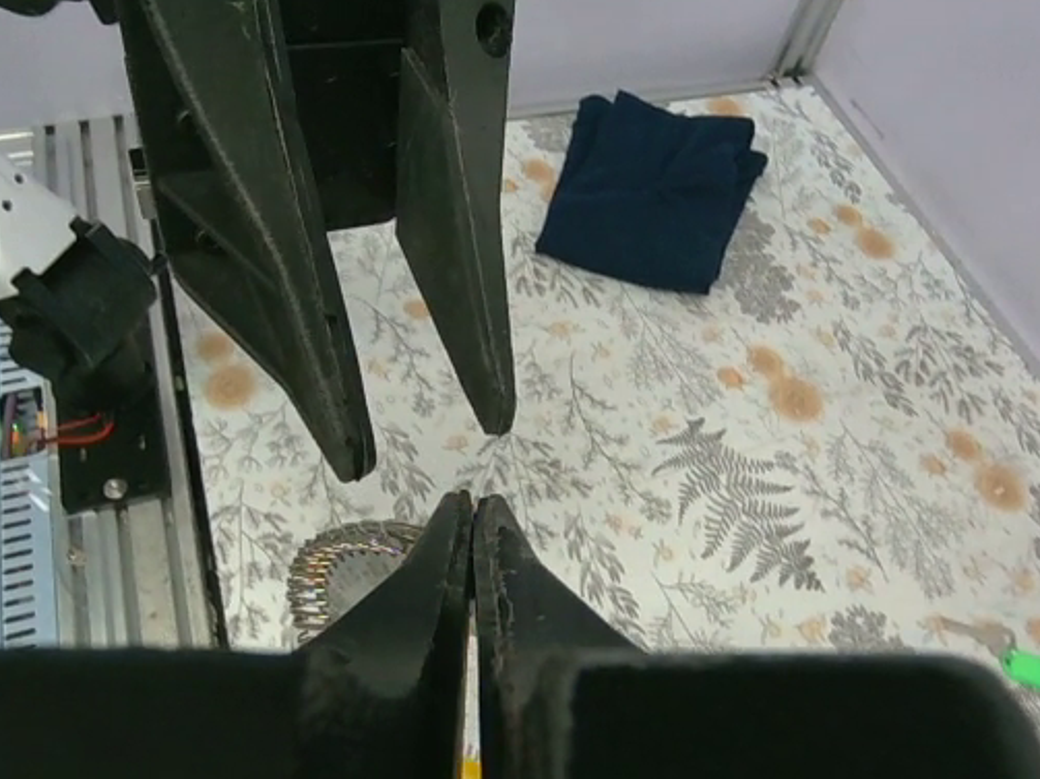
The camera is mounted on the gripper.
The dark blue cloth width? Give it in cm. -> roughly 16.9 cm
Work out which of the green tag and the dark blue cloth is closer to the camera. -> the green tag
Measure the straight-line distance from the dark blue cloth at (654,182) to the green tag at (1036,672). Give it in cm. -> roughly 48.5 cm
